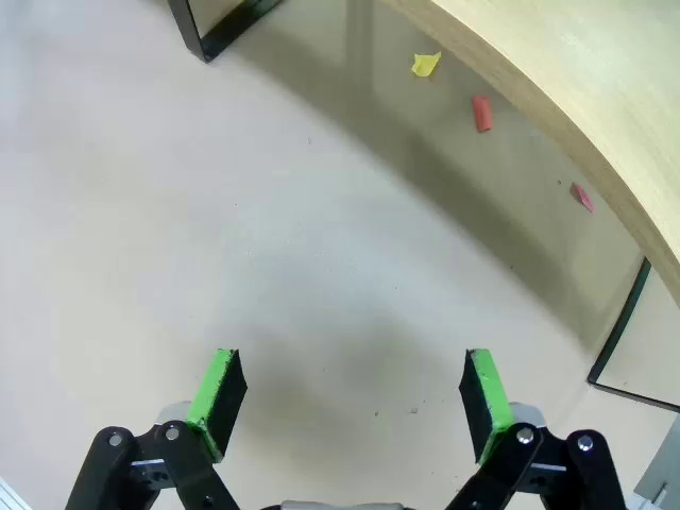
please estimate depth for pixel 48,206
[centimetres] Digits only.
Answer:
22.4
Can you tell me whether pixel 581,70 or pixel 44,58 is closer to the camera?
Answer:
pixel 581,70
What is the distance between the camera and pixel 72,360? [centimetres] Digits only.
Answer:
22.0
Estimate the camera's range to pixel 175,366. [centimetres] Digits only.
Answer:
23.0
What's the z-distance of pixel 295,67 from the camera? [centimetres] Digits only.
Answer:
25.1
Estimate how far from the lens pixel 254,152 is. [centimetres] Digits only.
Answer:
24.4
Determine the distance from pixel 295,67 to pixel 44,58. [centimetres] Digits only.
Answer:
23.0
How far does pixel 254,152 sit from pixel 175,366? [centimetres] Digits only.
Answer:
15.0
